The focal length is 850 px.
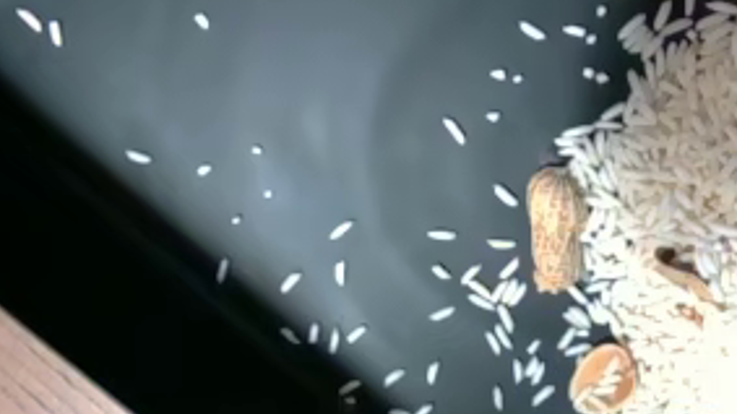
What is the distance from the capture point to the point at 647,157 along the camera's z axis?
0.575 ft

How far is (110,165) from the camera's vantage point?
0.213 m

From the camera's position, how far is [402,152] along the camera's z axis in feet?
0.632

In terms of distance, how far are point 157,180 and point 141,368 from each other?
46 millimetres

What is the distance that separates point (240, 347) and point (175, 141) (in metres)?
0.052

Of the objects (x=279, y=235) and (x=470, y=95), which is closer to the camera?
(x=470, y=95)

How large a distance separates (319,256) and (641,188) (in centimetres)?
7.7

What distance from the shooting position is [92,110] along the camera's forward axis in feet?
0.689

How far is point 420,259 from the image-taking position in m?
0.198

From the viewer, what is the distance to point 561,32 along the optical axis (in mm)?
177

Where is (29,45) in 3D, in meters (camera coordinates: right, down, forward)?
(-0.077, -0.037, 0.210)

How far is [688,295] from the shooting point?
0.178 meters

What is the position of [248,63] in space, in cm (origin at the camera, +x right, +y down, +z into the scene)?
(-2.6, -3.1, 19.7)

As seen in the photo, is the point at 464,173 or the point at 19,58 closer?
the point at 464,173

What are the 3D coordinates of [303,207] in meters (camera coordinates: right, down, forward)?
(-0.015, 0.000, 0.202)

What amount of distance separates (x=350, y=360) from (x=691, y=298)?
0.084 meters

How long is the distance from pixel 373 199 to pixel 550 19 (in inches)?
2.21

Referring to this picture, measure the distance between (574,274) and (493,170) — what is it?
30mm

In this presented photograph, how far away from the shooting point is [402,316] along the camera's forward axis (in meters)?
0.203

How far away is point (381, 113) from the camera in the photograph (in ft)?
0.629

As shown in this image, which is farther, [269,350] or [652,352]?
[269,350]
